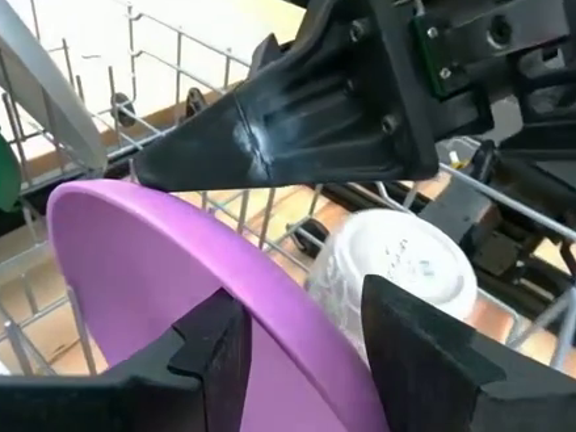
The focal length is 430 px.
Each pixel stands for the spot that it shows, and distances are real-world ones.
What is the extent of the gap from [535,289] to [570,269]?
0.034 metres

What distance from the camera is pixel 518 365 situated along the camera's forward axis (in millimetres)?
63

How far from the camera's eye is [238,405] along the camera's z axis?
8.4 cm

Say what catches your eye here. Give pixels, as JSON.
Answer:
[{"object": "purple plate", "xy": [214, 284]}]

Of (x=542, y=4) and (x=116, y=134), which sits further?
(x=116, y=134)

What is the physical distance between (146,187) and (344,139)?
0.196 feet

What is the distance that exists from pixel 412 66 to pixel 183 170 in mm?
67

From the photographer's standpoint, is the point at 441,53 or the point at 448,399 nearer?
the point at 448,399

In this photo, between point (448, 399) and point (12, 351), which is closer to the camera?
point (448, 399)

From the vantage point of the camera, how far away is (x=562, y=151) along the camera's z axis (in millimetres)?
108

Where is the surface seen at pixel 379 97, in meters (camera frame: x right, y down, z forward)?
(0.025, -0.032, 0.118)

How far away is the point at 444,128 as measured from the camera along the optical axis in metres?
0.116

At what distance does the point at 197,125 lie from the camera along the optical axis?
119 mm

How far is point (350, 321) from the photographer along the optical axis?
22.1cm

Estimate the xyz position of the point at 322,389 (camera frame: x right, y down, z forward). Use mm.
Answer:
(7, 34, 84)

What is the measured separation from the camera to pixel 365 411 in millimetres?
86

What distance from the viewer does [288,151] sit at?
4.81 inches

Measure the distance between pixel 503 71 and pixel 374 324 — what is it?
0.239 ft
